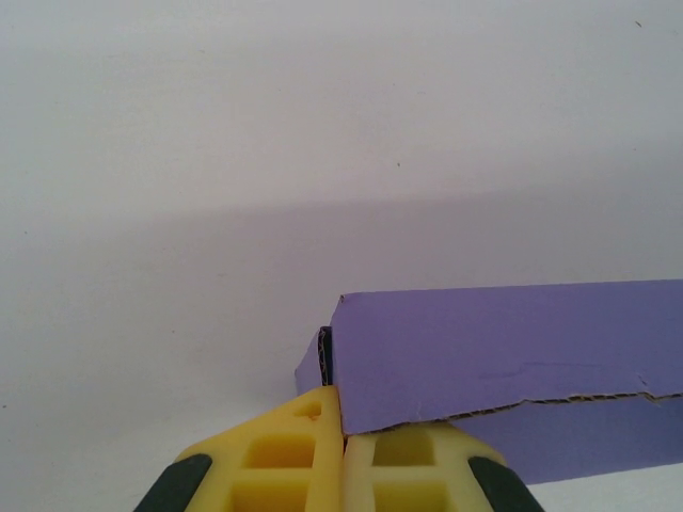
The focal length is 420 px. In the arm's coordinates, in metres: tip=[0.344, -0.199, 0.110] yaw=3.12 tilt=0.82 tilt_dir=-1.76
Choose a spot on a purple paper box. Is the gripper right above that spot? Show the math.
Purple paper box: pixel (560, 373)
Going straight down, the gripper lands at: (306, 409)
Gap right in the image ≈ 0.043 m
Gap up in the image ≈ 0.007 m
Image right, in the arm's axes = (cos(yaw), sin(yaw)) = (cos(3.12), sin(3.12)) = (-1.000, 0.022)
Image up, in the arm's axes = (-sin(yaw), cos(yaw)) = (-0.022, -1.000)
Move = gap right · image right + gap up · image up = 0.043 · (-1.000, 0.022) + 0.007 · (-0.022, -1.000) = (-0.043, -0.006) m
Target = tip + move = (0.344, -0.199) + (-0.043, -0.006) = (0.301, -0.205) m
Length of the move = √((-0.043)² + (-0.006)²) = 0.043 m
Lined up (within 0.02 m)? 0.043 ≥ 0.02, so no
